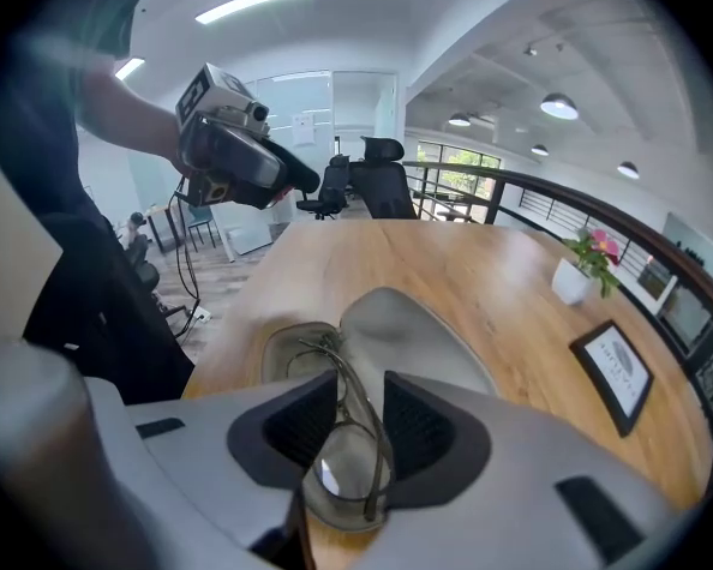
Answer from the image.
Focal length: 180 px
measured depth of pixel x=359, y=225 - 19 inches
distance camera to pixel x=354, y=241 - 16 inches
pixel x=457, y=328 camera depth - 8 inches
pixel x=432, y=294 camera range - 10 inches
